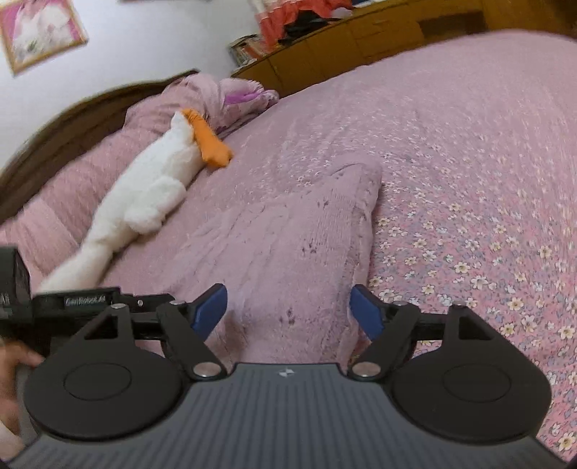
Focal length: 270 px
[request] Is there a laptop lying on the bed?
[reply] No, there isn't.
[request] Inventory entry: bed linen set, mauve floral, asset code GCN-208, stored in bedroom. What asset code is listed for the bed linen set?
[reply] GCN-208
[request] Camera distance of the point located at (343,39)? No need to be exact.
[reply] 173 centimetres.
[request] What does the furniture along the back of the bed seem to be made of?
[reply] It seems to be made of wood.
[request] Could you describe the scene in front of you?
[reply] I'm looking at a bed covered in a mauve, flower-patterned cloth, with part of the cloth bunched up between my two gripper fingers. A white plush toy with an orange part lies along the left side near a pink pillow or bolster. Wooden furniture and a framed picture are in the background, and a hand is at the left edge.
